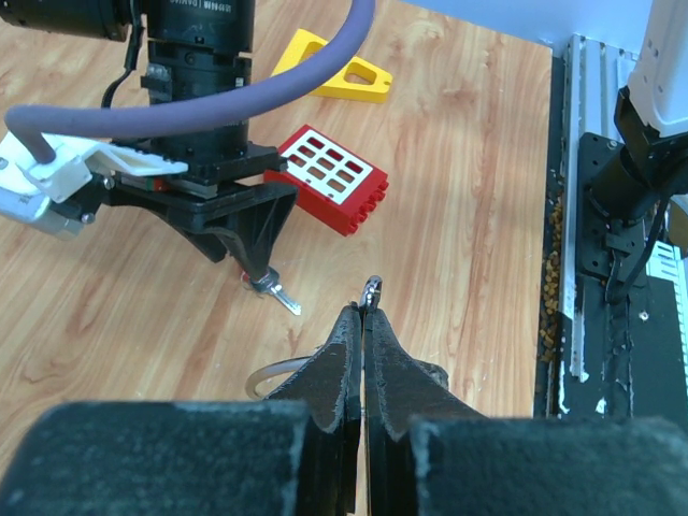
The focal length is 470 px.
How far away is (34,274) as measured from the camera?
37.5cm

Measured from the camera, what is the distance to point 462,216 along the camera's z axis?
0.46 meters

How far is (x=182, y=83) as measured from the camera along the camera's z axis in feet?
0.82

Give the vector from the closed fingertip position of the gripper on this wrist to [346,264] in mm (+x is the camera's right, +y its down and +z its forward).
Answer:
(-4, -13, 266)

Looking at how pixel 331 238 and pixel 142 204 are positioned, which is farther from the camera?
pixel 331 238

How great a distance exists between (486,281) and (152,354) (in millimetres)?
289

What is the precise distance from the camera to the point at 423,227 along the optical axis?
44.6 cm

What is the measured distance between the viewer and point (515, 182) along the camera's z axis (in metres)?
0.49

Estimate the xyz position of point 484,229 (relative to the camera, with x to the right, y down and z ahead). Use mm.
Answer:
(139, -28, 454)

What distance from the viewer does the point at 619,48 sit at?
2.142 feet

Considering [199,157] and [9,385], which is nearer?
[199,157]

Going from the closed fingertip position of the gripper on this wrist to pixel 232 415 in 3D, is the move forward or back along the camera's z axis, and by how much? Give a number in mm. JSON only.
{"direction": "back", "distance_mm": 115}

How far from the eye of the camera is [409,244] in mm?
434

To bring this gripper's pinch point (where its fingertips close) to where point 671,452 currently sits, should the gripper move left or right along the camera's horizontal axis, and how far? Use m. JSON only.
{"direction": "right", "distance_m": 0.016}

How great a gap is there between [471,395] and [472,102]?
13.75 inches

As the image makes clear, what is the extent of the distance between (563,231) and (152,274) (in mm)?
398

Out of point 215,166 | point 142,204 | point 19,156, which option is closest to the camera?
point 19,156

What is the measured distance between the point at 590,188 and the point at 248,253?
1.218ft

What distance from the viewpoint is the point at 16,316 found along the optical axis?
1.172ft

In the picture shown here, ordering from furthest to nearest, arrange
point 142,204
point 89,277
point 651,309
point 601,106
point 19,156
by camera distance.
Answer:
point 601,106
point 651,309
point 89,277
point 142,204
point 19,156

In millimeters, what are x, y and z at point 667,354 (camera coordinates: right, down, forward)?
(296, 88, 406)

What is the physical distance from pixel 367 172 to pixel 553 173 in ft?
0.79

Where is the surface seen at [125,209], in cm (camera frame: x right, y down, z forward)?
(-19.0, -4.3, 41.4)

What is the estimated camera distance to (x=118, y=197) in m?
0.27

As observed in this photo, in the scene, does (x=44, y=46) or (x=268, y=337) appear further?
(x=44, y=46)

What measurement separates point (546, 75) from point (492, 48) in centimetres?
7.9

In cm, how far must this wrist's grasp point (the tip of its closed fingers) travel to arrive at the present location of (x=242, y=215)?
16.9
